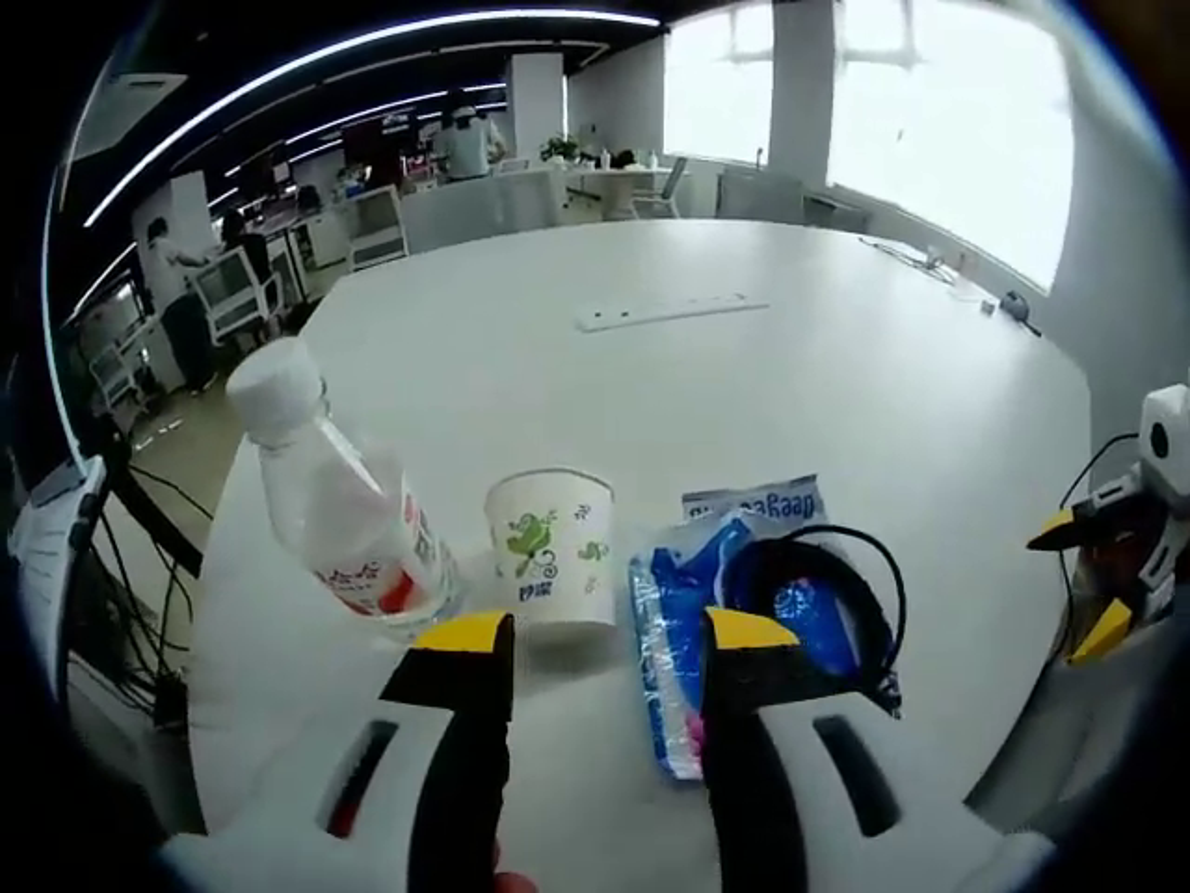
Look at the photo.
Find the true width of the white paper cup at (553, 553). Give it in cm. Around 6 cm
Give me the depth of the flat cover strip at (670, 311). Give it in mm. Around 489 mm
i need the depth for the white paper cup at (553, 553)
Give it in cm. Around 17 cm
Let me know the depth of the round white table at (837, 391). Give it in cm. Around 37 cm
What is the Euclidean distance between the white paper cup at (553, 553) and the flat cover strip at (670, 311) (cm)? Around 40 cm
